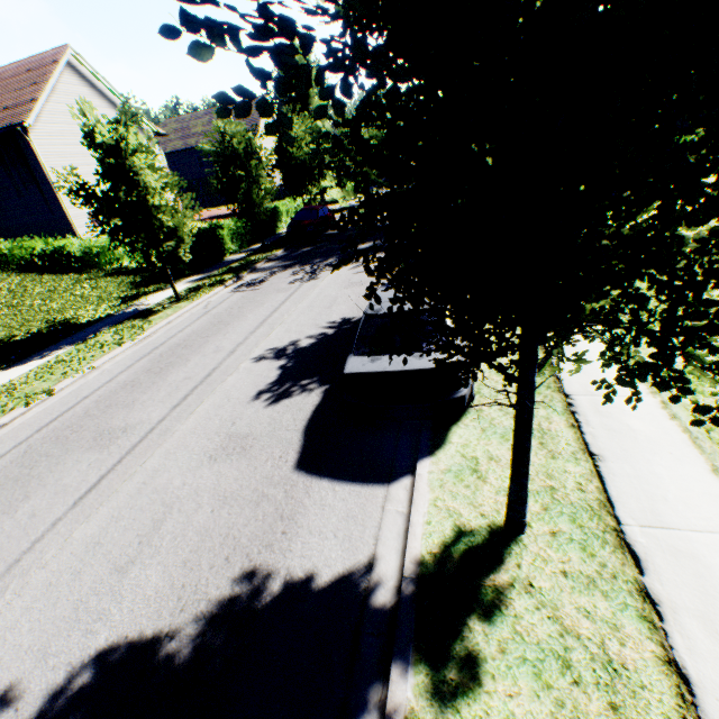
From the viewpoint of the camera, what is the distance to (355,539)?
13.4ft

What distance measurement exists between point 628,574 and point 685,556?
59 cm

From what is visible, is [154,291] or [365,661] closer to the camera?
[365,661]

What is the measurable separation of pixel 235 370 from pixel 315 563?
5276 millimetres

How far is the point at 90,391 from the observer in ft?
27.7

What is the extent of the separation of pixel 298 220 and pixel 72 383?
1584 centimetres

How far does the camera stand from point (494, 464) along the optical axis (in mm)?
4570

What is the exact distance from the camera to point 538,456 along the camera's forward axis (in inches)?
180

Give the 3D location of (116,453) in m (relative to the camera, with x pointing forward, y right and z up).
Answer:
(6.16, -4.17, -1.61)

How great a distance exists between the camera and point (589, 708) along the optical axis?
255 centimetres

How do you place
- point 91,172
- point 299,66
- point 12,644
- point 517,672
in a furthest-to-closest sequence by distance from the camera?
point 91,172, point 12,644, point 517,672, point 299,66

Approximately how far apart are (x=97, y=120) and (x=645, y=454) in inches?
606

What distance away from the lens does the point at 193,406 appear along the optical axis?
23.4 feet

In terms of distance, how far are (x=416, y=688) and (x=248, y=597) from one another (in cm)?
183

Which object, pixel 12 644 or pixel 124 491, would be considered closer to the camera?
pixel 12 644

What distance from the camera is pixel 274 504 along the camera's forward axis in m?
4.68

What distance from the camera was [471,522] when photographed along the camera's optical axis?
3.92m

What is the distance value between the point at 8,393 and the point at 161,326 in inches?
161

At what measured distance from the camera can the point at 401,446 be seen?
17.3 ft

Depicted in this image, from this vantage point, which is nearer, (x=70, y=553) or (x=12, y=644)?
(x=12, y=644)

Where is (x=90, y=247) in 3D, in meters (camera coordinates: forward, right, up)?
(19.33, -14.47, 6.01)

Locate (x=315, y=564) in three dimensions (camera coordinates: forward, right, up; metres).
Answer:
(3.90, -0.48, -2.23)

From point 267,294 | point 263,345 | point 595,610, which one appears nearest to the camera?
point 595,610
